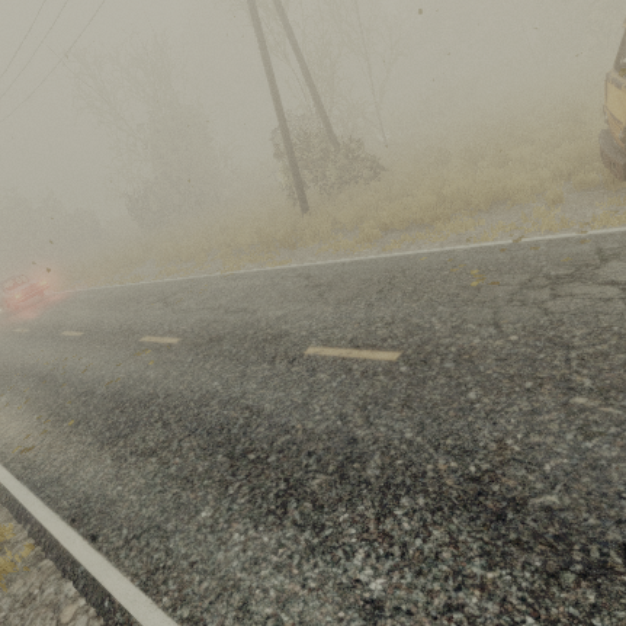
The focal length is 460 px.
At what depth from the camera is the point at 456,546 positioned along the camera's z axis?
124 inches

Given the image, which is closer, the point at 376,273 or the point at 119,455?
the point at 119,455

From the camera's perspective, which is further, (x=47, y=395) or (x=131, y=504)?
(x=47, y=395)

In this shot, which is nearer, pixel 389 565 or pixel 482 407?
pixel 389 565

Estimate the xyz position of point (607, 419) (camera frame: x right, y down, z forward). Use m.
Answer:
(2.28, 0.84, 3.70)

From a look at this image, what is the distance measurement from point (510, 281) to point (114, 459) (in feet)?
19.0

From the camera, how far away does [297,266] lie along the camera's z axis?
36.6 ft

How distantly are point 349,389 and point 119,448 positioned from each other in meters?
3.26

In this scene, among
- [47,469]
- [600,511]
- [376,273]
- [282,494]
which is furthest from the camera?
[376,273]

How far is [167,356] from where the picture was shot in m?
8.41

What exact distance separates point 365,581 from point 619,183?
28.3 ft

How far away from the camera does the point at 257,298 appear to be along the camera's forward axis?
9700mm

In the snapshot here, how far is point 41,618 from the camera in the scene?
4.08 meters

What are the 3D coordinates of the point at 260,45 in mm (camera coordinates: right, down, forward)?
(-1640, -8071, 14634)

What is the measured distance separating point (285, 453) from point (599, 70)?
24.0 m

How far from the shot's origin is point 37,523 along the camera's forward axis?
5288 millimetres

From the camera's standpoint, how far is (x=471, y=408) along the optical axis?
433 cm

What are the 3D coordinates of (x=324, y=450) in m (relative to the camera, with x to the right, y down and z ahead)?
(0.11, 1.37, 4.51)

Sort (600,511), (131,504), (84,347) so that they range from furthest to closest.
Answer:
(84,347) → (131,504) → (600,511)

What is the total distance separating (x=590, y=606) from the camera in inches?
102

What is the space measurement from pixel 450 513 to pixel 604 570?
0.97 metres
